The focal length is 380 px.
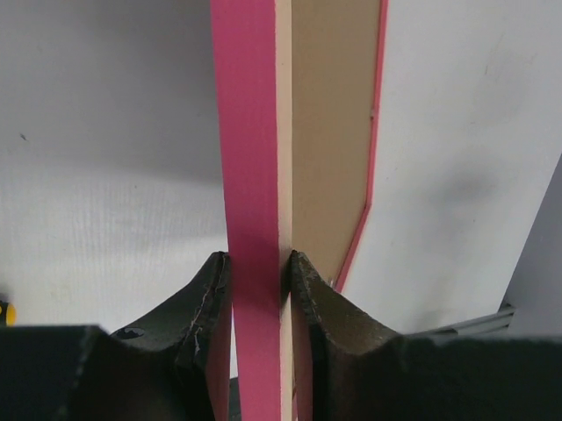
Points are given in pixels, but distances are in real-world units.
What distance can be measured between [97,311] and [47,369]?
0.355 metres

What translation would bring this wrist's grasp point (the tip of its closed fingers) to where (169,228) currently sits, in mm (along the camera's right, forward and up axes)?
(-98, 198, 4)

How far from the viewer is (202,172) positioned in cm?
34.7

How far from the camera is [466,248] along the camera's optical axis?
63.8 centimetres

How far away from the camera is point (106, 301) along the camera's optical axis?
1.107ft

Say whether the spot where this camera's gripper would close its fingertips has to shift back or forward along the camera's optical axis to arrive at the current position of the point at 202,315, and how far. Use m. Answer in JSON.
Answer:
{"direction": "back", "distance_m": 0.067}

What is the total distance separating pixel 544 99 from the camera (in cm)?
60.7

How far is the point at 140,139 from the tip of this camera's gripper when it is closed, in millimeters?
210

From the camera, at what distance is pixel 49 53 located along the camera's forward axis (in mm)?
258

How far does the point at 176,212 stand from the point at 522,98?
0.546 meters

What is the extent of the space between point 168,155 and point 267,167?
237mm

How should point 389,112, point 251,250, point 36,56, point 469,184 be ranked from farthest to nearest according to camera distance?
point 469,184 > point 389,112 > point 36,56 > point 251,250

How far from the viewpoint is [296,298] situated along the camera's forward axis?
11.3 cm

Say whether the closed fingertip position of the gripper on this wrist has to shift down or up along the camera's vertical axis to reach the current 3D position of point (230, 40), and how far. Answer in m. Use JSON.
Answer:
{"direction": "up", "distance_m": 0.068}

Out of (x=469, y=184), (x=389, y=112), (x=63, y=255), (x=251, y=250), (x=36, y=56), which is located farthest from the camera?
(x=469, y=184)

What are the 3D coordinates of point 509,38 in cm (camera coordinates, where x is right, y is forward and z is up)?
(30.5, 51.1, 23.1)

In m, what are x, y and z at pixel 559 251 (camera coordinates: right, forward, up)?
(0.542, 0.742, -0.080)

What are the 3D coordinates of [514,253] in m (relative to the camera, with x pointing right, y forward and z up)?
(0.450, 0.736, -0.084)

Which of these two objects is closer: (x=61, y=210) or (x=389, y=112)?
(x=61, y=210)

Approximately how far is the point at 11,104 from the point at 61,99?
32 mm

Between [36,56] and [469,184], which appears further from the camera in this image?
[469,184]

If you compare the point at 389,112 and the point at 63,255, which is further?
the point at 389,112

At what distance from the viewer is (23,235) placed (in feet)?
0.930

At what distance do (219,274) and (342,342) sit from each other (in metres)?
0.056

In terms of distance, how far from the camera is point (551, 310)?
2.510 feet

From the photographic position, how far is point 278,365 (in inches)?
5.28

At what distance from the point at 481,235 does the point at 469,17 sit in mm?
356
